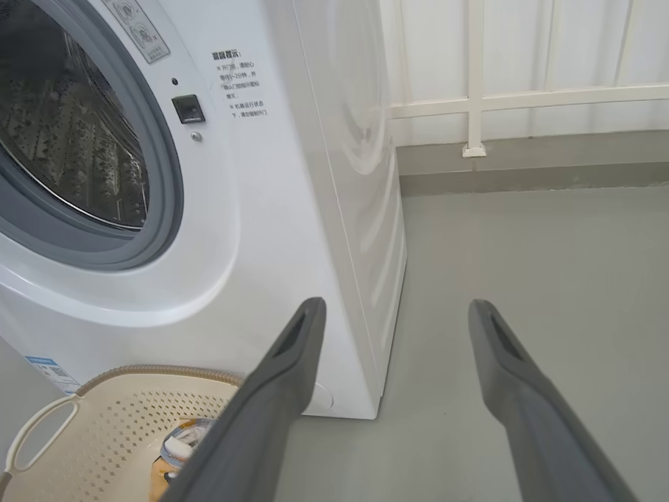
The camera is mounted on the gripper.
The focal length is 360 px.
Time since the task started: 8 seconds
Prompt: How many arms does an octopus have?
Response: Eight arms.

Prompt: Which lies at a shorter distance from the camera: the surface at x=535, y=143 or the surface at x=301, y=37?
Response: the surface at x=301, y=37

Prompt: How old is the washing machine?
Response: The photo can't show how old the washing machine is.

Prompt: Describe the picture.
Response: A robot gripper's two grey fingers are open over a grey floor, beside a white front-loading washing machine and a cream basket with a few items inside.

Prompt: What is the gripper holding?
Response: Nothing, it's empty.

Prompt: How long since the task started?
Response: It has been 8 seconds since the task started.

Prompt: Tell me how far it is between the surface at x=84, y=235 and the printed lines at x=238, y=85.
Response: roughly 13.6 in

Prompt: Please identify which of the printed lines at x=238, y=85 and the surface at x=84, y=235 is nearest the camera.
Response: the printed lines at x=238, y=85

